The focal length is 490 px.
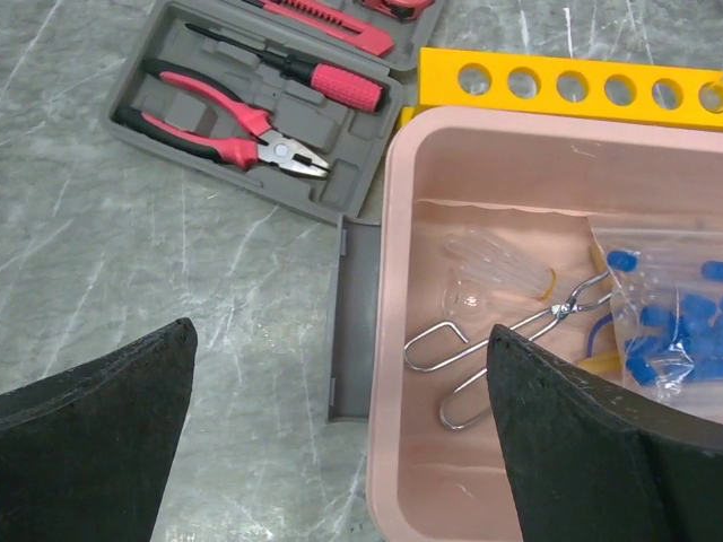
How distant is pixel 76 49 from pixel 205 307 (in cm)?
23.1

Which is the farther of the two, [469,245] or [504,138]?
[469,245]

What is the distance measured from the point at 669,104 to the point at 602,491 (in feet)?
1.070

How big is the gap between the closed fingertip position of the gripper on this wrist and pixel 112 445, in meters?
0.070

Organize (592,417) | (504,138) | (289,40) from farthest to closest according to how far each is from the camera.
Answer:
(289,40) > (504,138) > (592,417)

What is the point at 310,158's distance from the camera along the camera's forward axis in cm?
36.0

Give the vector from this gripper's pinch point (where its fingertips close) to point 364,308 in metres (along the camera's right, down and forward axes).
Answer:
(0.007, 0.000, 0.093)

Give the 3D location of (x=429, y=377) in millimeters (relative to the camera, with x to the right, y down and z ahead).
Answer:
(51, 80, 364)

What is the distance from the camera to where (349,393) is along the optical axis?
0.779 feet

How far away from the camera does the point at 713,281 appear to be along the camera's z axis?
11.99 inches

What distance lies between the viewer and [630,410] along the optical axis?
82mm

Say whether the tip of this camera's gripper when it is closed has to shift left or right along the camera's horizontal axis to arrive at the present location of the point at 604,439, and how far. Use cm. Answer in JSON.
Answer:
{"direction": "right", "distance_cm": 4.5}

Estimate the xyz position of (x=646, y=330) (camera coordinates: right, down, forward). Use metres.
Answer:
(0.181, 0.038, 0.308)

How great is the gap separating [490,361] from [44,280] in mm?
344

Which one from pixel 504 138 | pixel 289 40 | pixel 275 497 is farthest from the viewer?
pixel 289 40

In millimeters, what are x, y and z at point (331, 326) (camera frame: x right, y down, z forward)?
(-15, 27, 235)

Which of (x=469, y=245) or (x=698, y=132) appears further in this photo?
(x=469, y=245)

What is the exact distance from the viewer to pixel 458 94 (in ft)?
0.989

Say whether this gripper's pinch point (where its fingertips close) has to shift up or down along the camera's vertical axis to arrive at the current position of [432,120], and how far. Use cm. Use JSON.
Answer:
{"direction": "up", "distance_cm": 9.2}

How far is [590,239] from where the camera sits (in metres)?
0.389

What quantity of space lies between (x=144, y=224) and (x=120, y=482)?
0.299 metres

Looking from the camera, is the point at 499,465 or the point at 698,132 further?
the point at 499,465

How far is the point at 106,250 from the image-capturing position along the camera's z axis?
36.1 cm

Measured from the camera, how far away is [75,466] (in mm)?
86

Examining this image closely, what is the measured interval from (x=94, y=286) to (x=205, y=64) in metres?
0.188

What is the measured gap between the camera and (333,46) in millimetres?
375

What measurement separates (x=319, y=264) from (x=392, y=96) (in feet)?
0.462
